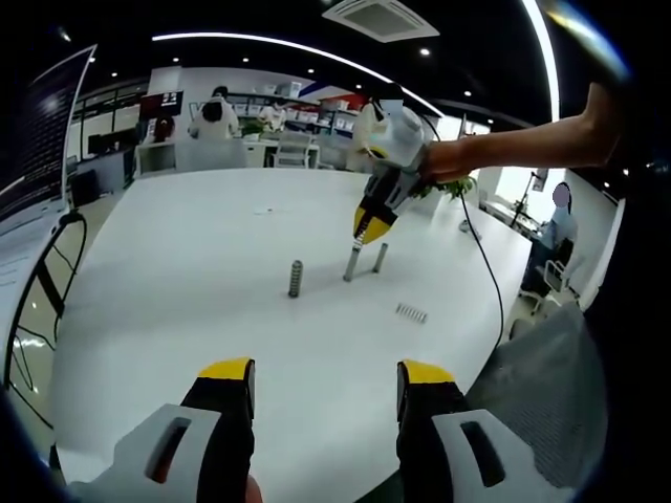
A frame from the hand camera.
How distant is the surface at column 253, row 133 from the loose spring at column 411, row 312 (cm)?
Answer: 373.0
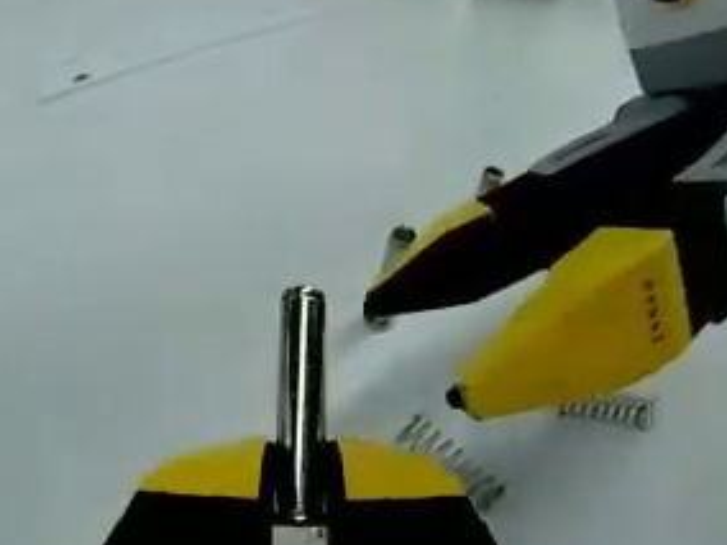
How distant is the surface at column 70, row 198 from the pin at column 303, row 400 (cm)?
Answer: 24.0
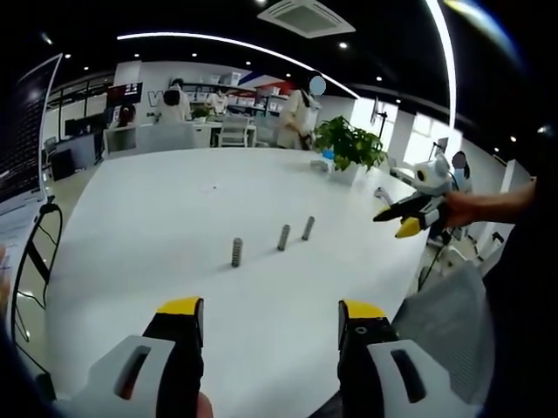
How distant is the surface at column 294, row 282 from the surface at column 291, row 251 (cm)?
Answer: 8.5
